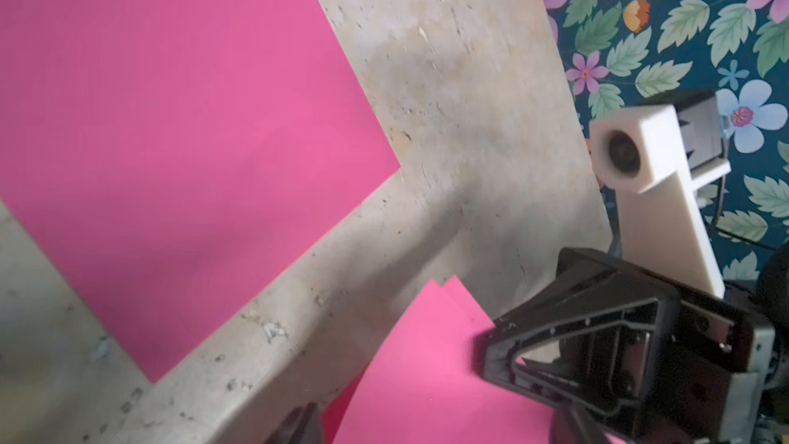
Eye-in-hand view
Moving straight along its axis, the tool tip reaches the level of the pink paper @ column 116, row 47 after 74 millimetres.
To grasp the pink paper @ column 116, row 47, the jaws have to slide left.
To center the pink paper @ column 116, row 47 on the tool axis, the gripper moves 106 millimetres left and 71 millimetres up.
